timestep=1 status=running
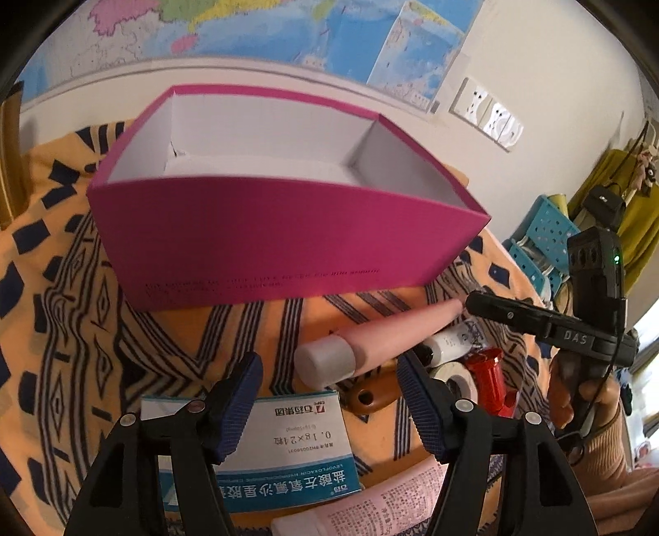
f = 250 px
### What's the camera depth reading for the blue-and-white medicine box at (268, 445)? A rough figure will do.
11 cm

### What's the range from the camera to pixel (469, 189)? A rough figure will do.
53 cm

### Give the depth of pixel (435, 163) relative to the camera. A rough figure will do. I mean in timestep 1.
24 cm

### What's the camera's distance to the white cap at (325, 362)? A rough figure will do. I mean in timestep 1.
13 cm

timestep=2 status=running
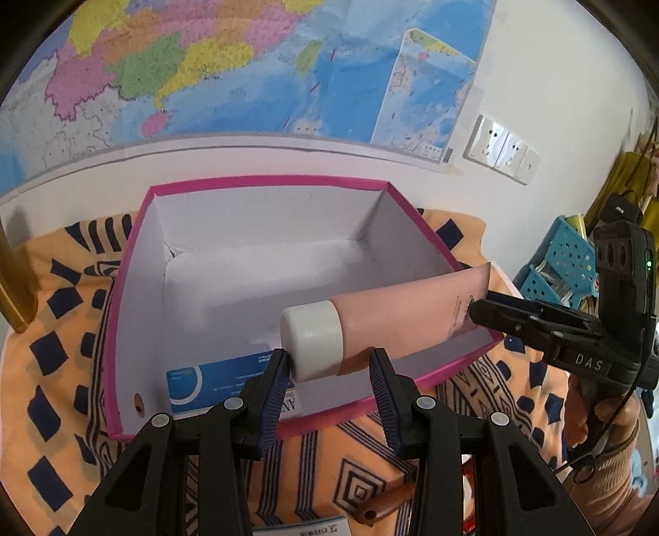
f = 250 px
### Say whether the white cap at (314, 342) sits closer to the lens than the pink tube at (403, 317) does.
yes

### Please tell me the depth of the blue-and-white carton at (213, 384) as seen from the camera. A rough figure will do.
18 cm

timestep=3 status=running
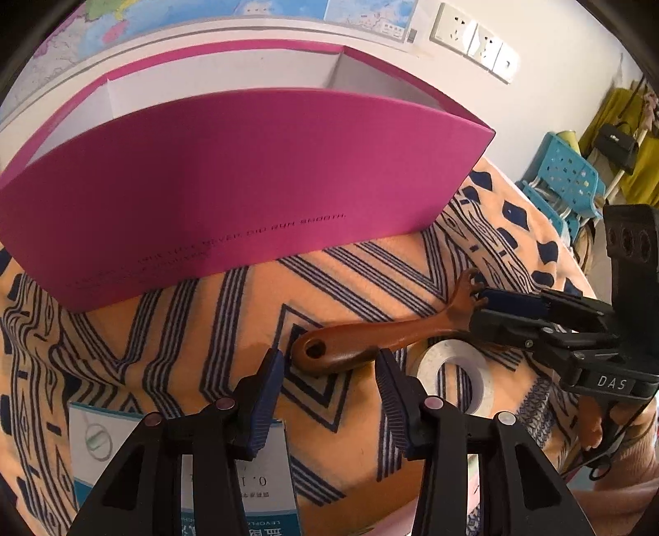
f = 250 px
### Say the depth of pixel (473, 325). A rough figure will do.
13 cm

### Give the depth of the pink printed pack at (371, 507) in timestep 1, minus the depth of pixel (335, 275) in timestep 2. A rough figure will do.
-23 cm

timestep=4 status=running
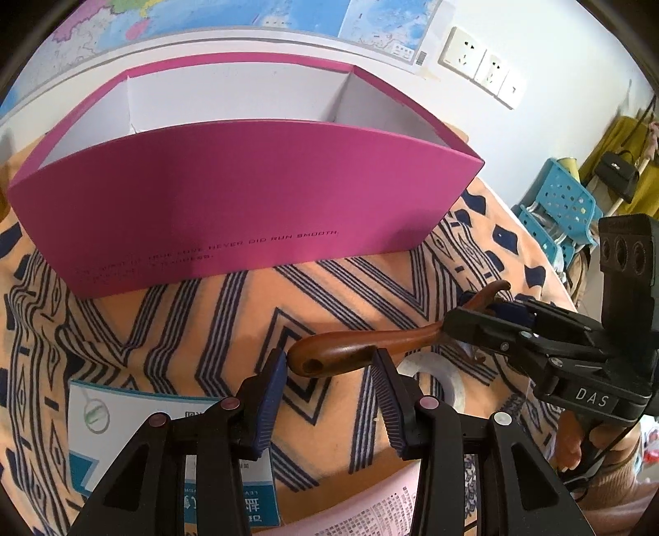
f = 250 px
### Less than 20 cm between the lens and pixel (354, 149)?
yes

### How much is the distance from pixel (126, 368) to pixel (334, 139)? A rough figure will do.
16 cm

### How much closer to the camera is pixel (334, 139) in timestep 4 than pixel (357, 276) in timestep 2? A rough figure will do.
23 cm

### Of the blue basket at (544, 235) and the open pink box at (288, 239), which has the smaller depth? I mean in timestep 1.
the open pink box

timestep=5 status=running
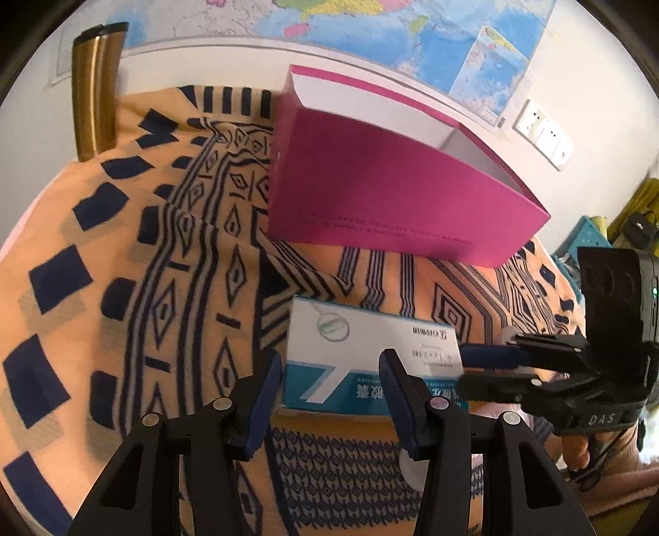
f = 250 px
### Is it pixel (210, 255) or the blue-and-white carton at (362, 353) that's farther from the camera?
pixel (210, 255)

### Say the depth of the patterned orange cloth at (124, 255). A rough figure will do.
14 cm

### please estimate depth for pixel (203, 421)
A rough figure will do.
6 cm

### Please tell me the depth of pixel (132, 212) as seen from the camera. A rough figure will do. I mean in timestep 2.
24 cm

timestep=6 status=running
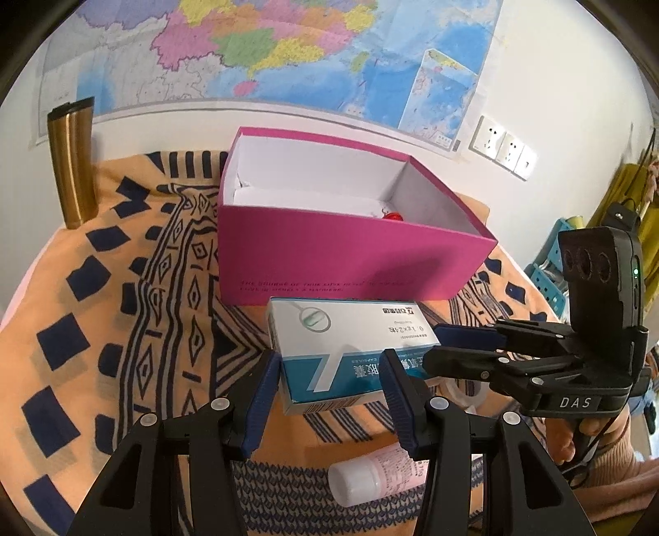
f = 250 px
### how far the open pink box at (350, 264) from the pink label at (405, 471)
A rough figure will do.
17 cm

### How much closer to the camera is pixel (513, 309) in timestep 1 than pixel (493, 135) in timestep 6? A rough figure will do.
24 cm

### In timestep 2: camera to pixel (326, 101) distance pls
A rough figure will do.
24 cm

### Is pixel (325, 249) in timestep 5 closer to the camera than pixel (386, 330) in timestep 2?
no

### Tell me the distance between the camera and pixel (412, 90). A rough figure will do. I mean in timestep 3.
16 cm

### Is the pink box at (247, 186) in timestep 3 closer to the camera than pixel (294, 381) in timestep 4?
yes

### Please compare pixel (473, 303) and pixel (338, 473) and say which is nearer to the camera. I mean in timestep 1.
pixel (338, 473)

